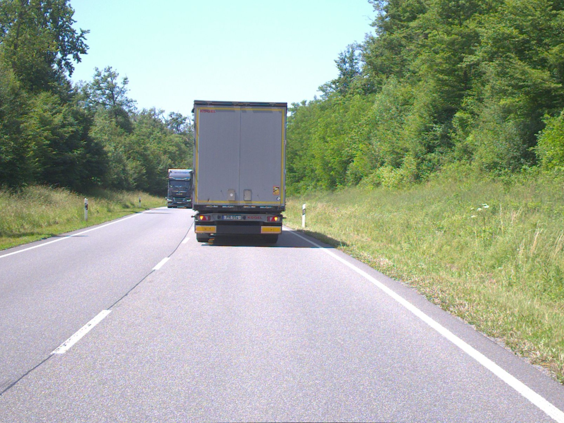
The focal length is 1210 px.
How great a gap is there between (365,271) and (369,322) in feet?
30.1

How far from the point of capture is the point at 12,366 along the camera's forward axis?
10486 millimetres

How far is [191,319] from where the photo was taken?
564 inches

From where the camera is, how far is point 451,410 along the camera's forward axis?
853cm

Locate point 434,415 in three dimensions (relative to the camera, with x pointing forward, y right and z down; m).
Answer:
(8.30, 1.05, 1.40)

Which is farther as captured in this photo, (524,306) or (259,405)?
(524,306)

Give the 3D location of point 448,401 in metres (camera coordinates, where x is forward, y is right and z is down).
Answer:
(8.83, 1.22, 1.38)

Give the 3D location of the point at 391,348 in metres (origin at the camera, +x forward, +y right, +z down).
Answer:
(11.81, 1.08, 1.33)

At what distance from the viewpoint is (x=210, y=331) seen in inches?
518

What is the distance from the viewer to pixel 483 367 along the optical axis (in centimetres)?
1065

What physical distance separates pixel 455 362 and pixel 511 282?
10.2m

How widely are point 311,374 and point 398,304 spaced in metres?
6.49

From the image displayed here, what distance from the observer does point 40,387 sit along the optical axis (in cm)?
941

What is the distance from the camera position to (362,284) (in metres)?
19.9

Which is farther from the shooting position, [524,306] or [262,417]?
[524,306]

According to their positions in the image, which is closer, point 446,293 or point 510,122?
point 446,293

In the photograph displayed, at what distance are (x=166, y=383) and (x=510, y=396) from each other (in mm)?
2691

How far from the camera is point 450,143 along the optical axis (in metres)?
66.0

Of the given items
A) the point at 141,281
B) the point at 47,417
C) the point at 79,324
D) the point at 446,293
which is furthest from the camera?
the point at 141,281

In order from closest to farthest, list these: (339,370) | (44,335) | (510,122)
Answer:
(339,370) < (44,335) < (510,122)

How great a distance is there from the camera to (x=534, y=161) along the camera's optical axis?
43625mm

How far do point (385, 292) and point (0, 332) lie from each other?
719cm

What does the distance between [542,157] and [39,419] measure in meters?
37.4
